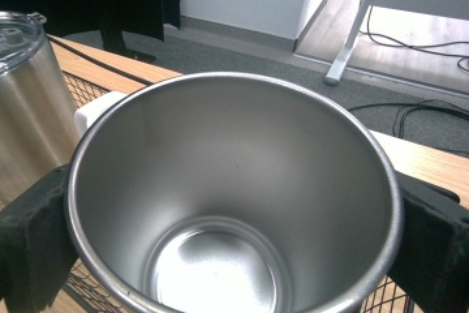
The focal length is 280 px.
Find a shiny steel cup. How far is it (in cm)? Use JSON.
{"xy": [235, 211], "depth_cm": 11.9}
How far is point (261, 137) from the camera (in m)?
0.100
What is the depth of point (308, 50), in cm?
167.0
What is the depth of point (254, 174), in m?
0.107
